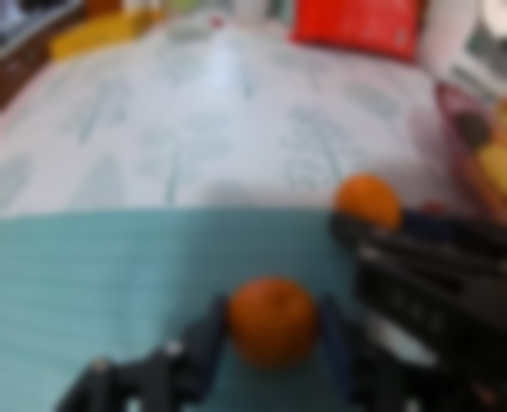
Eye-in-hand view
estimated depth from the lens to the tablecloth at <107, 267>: 134 mm
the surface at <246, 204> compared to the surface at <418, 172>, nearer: the surface at <246, 204>
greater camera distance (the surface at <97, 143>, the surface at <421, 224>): the surface at <97, 143>
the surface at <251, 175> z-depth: 183 mm
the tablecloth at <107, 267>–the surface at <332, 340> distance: 133 mm
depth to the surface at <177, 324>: 122 mm
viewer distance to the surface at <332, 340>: 80 mm
